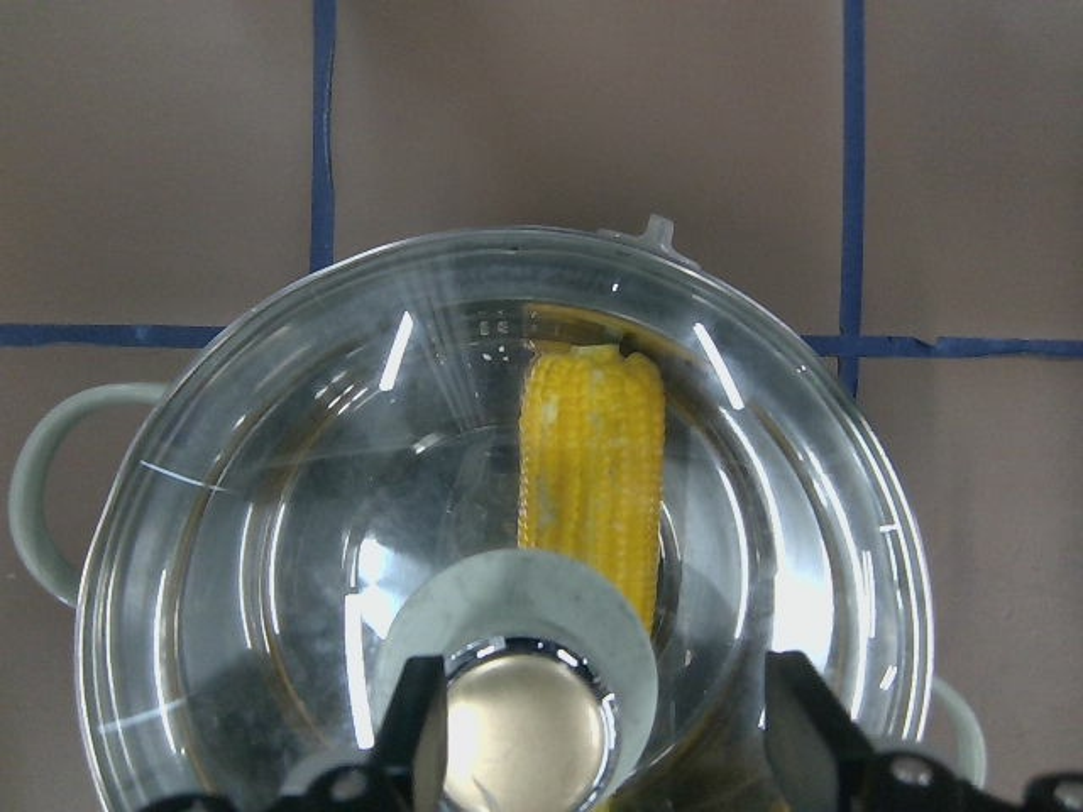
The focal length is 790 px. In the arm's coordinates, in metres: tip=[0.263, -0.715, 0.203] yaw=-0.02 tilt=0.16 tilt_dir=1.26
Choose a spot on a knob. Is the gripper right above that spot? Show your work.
Knob: at (525, 726)
Where the gripper would land: (601, 684)
Error right in the picture ≈ -0.016 m
Error up in the picture ≈ -0.007 m
Picture right, in the arm's axes = (cos(yaw), sin(yaw)) = (cos(-0.02), sin(-0.02)) = (1.000, -0.020)
Picture up, in the arm's axes = (-sin(yaw), cos(yaw)) = (0.020, 1.000)
Move = error right * picture right + error up * picture up = -0.016 * (1.000, -0.020) + (-0.007) * (0.020, 1.000) = (-0.016, -0.007) m
Goal = tip + move = (0.263, -0.715) + (-0.016, -0.007) = (0.247, -0.722) m
Length of the move = sqrt((-0.016)^2 + (-0.007)^2) = 0.017 m
Lined up (within 0.02 m)? 0.017 < 0.02, so yes
